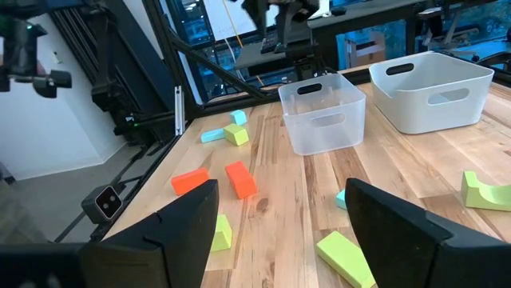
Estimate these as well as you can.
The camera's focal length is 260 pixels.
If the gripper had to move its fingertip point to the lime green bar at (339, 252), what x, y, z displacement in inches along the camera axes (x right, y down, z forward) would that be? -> [2.7, 3.6, 6.0]
